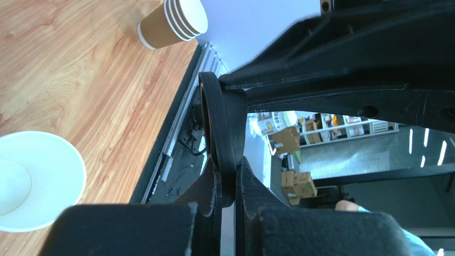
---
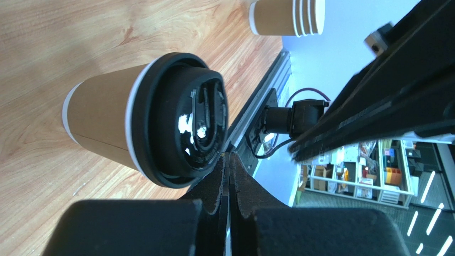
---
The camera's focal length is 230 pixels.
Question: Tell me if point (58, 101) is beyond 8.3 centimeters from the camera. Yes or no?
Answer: Yes.

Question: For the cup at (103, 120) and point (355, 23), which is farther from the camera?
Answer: Point (355, 23).

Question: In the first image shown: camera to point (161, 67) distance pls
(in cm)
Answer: 53.4 centimeters.

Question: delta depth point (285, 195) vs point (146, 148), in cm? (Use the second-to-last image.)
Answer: 346.5 centimeters.

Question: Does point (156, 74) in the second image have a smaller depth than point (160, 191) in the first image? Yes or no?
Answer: Yes.

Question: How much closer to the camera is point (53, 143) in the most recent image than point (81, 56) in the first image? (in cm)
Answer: 19.5 centimeters.

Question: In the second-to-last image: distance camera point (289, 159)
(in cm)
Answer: 423.1 centimeters.

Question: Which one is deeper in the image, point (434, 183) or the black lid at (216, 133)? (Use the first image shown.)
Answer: Point (434, 183).

